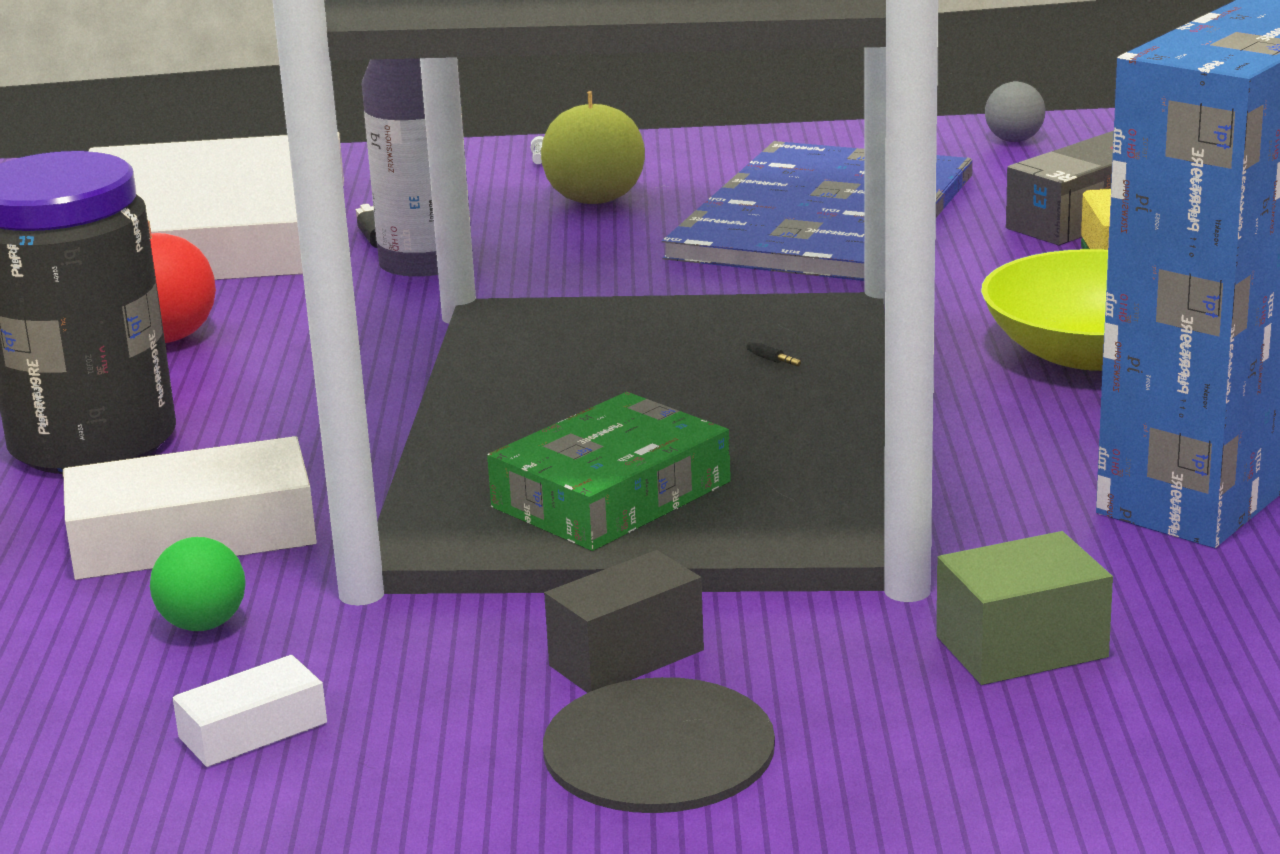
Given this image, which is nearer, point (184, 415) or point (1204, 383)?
point (1204, 383)

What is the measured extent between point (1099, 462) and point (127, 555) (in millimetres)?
436

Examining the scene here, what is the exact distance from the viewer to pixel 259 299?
4.326 ft

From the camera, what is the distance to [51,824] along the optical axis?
0.842 meters

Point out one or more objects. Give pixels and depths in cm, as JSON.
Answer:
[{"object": "plug", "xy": [771, 353], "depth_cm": 117.2}, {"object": "ball", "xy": [197, 583], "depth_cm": 94.6}]

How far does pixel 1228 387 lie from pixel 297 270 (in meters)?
0.600

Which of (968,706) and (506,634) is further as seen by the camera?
(506,634)

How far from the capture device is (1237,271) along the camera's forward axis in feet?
3.094

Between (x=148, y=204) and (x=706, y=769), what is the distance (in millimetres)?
670

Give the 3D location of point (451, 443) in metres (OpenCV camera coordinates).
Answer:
(-0.091, 0.008, 1.102)

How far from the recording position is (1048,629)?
2.957ft

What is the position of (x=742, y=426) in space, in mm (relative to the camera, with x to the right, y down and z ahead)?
(50, 0, 1105)

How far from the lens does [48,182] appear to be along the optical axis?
1.078m

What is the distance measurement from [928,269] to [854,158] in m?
0.575

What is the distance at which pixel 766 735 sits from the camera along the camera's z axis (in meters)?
0.869

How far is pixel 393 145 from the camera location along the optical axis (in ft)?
4.294

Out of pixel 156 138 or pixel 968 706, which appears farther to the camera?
pixel 156 138

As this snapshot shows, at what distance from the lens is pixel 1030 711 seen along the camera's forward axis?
2.900ft
